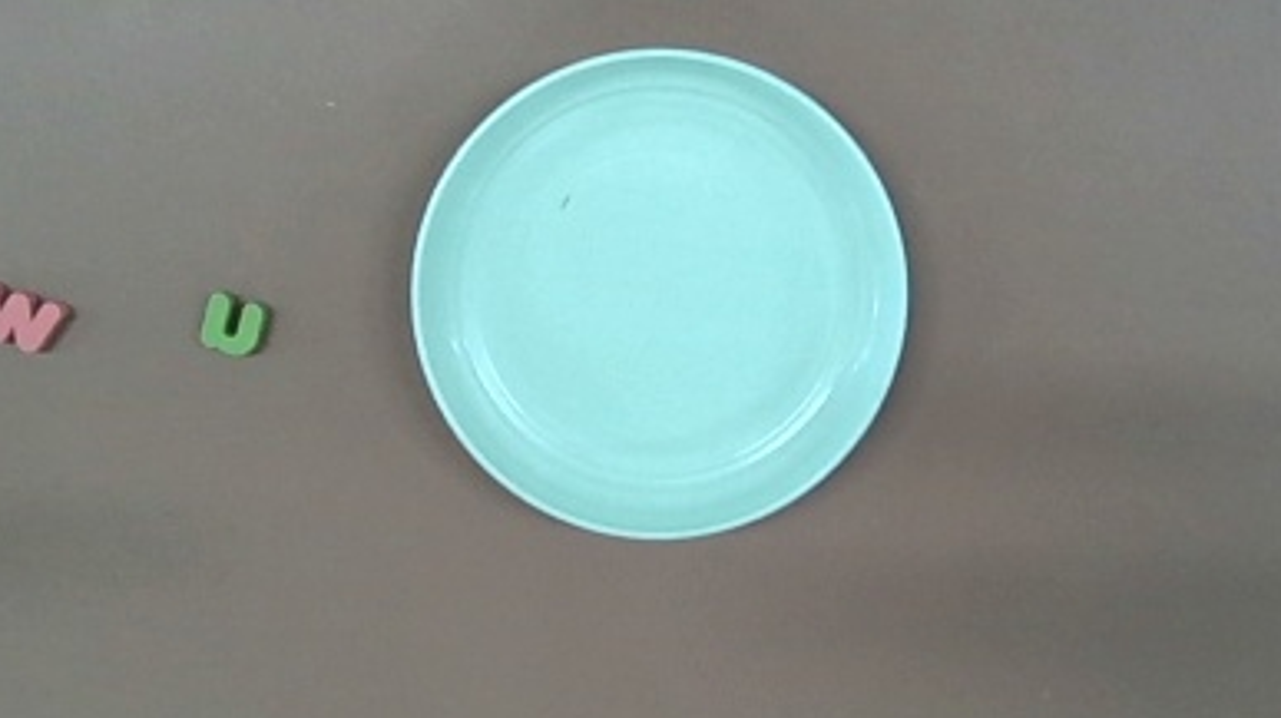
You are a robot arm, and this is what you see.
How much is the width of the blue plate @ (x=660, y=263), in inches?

7.8 in

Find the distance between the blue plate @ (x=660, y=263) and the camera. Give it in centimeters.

53.2 cm

